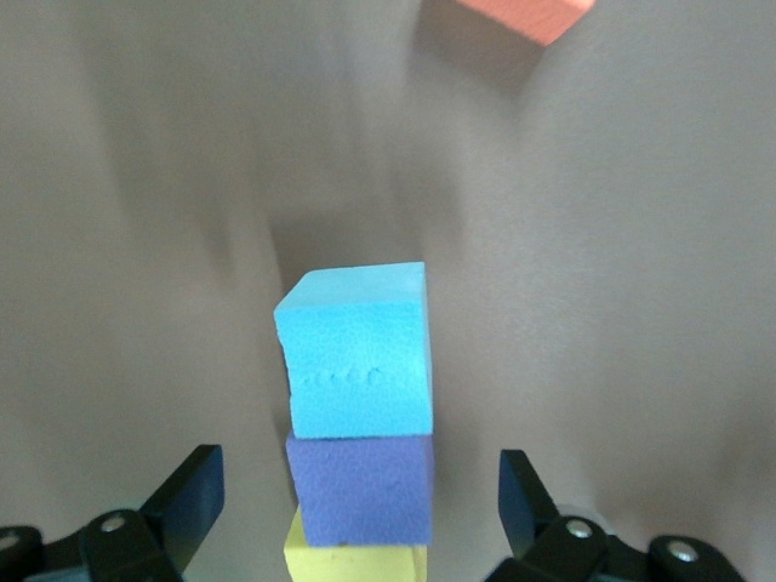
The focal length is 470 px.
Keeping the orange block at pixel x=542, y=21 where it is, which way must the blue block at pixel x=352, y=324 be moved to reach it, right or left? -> Right
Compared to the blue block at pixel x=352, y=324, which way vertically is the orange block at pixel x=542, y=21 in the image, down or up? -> Up
